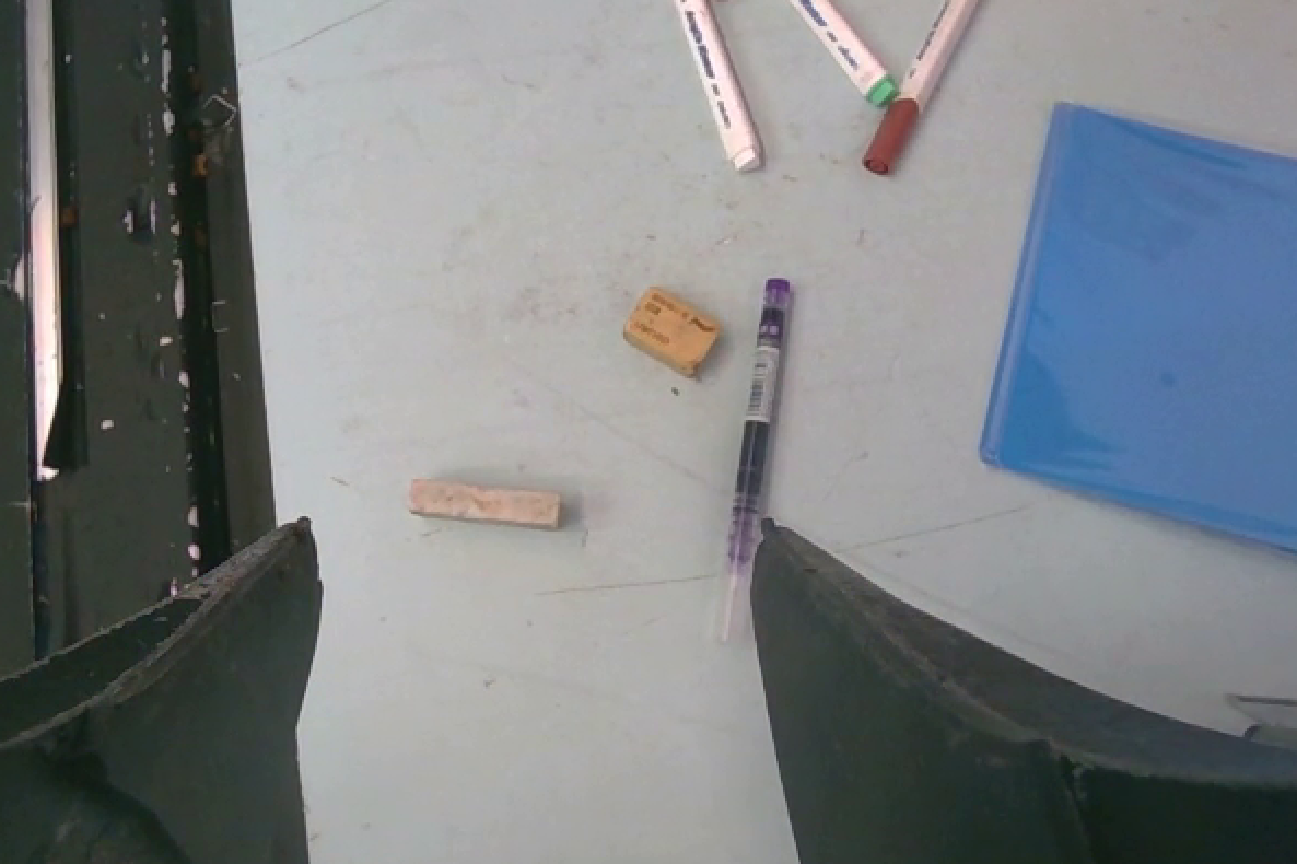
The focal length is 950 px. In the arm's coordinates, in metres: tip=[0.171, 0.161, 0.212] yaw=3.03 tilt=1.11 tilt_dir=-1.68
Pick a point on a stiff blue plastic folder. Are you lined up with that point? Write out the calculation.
Stiff blue plastic folder: pixel (1228, 383)
Going straight down, the gripper lands at: (532, 605)
Offset right in the picture ≈ 0.269 m
Offset up in the picture ≈ 0.085 m
Picture right, in the arm's axes = (cos(yaw), sin(yaw)) = (cos(3.03), sin(3.03)) = (-0.994, 0.111)
Picture up, in the arm's axes = (-sin(yaw), cos(yaw)) = (-0.111, -0.994)
Move = offset right * picture right + offset up * picture up = 0.269 * (-0.994, 0.111) + 0.085 * (-0.111, -0.994) = (-0.277, -0.055) m
New position = tip + move = (0.171, 0.161) + (-0.277, -0.055) = (-0.106, 0.106) m
Distance to move = sqrt((-0.277)^2 + (-0.055)^2) = 0.282 m
Lined up (within 0.02 m)? 0.282 >= 0.02, so no
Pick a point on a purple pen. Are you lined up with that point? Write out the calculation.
Purple pen: pixel (777, 296)
Going straight down, the gripper lands at: (532, 605)
Offset right in the picture ≈ 0.095 m
Offset up in the picture ≈ 0.117 m
Picture right, in the arm's axes = (cos(yaw), sin(yaw)) = (cos(3.03), sin(3.03)) = (-0.994, 0.111)
Picture up, in the arm's axes = (-sin(yaw), cos(yaw)) = (-0.111, -0.994)
Move = offset right * picture right + offset up * picture up = 0.095 * (-0.994, 0.111) + 0.117 * (-0.111, -0.994) = (-0.107, -0.106) m
New position = tip + move = (0.171, 0.161) + (-0.107, -0.106) = (0.064, 0.055) m
Distance to move = sqrt((-0.107)^2 + (-0.106)^2) = 0.151 m
Lined up (within 0.02 m)? 0.151 >= 0.02, so no
